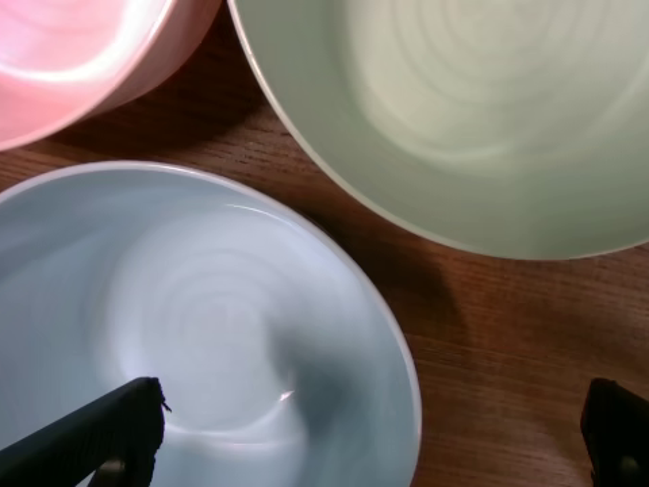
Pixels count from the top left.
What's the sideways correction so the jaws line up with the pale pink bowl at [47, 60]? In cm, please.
To line the gripper up with the pale pink bowl, it needs to move 9.4 centimetres to the left.
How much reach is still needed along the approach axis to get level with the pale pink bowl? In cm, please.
For the fingertips to be even with the pale pink bowl, the arm must advance 6.6 centimetres.
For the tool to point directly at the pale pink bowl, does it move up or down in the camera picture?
From the wrist cam's viewpoint, getting the tool on the pale pink bowl means going up.
